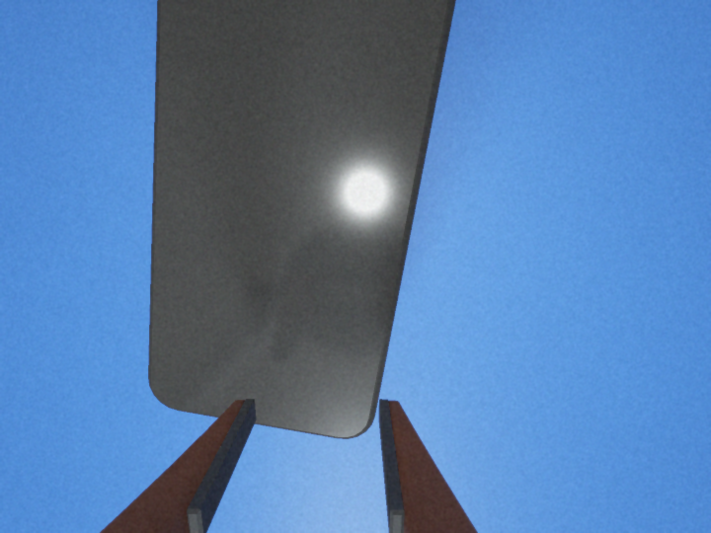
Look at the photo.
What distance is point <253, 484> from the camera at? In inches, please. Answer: 4.6
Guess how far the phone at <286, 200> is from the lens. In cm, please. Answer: 8.7
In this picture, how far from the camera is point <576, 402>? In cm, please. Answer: 10.3
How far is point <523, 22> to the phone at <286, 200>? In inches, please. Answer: 2.9
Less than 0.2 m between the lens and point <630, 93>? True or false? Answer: true
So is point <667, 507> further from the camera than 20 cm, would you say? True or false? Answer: false
